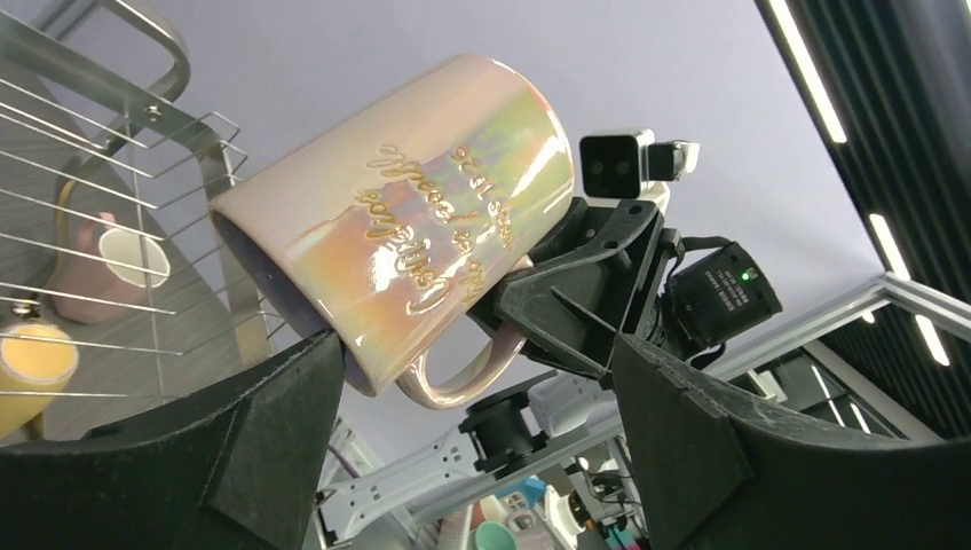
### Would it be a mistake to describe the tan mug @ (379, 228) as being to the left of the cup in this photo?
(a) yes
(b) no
a

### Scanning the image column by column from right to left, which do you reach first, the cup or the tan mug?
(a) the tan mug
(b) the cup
a

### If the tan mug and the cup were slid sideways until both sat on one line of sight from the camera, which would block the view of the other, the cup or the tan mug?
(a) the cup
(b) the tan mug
b

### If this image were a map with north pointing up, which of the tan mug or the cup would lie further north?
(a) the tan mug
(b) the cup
a

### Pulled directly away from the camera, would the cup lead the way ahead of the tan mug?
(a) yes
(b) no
a

